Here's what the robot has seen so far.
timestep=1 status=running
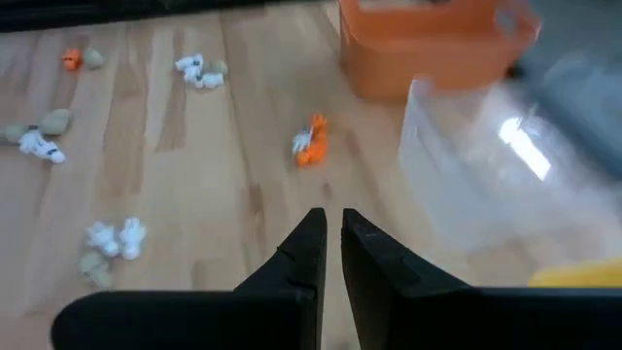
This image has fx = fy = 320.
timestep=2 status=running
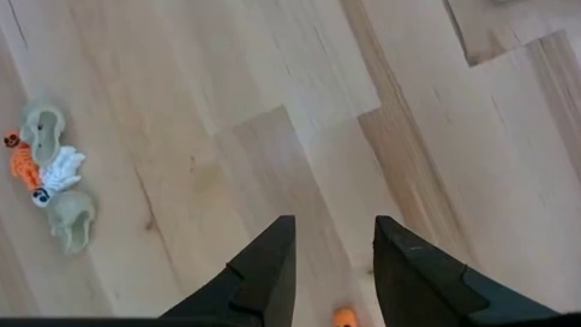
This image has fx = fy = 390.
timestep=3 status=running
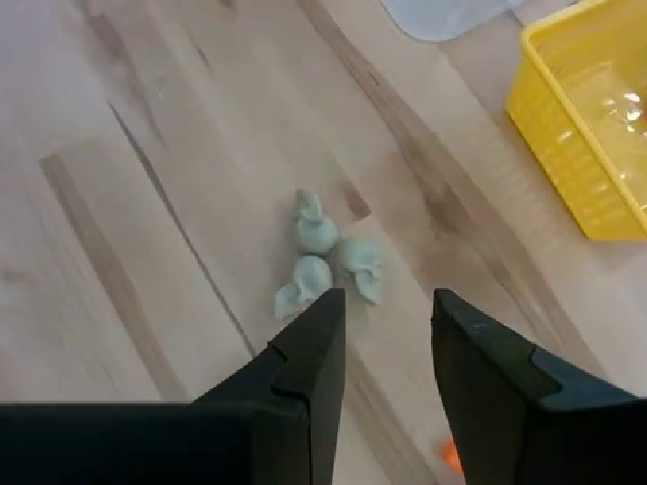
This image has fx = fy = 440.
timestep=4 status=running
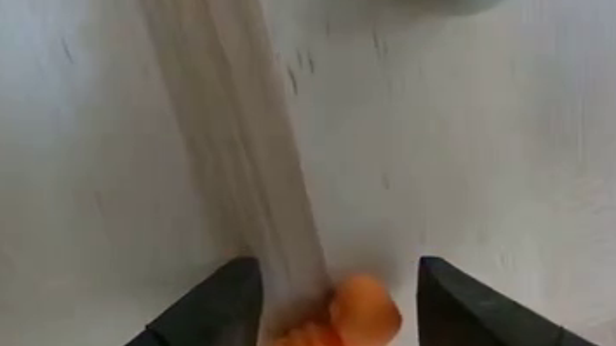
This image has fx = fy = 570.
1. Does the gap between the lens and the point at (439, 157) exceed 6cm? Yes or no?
Yes
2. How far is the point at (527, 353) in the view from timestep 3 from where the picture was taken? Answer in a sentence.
The z-distance from the camera to the point at (527, 353) in the view from timestep 3 is 7.0cm.
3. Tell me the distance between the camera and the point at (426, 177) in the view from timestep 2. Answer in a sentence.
Looking through the camera, the point at (426, 177) in the view from timestep 2 is about 18.3cm away.
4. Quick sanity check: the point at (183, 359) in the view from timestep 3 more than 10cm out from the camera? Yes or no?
Yes
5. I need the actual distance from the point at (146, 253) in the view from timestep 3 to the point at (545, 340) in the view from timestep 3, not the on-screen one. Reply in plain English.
Straight-line distance, the point at (146, 253) in the view from timestep 3 to the point at (545, 340) in the view from timestep 3: 20.3cm.
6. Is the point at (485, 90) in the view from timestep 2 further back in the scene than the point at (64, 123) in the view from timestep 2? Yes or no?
No
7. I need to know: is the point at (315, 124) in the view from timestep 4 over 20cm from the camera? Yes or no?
No
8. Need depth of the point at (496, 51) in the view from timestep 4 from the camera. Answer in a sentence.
In camera coordinates, the point at (496, 51) in the view from timestep 4 has a depth of 9.1cm.
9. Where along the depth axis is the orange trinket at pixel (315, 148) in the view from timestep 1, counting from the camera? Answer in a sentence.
Along the camera's viewing axis, the orange trinket at pixel (315, 148) in the view from timestep 1 is 32.0cm out.
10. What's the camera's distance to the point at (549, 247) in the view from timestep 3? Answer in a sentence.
In camera coordinates, the point at (549, 247) in the view from timestep 3 has a depth of 22.3cm.
